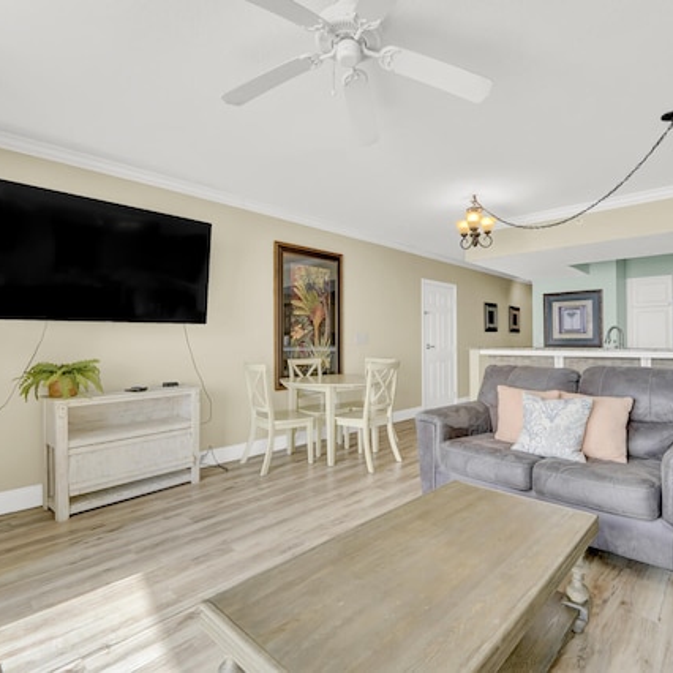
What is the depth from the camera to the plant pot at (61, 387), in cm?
273.2
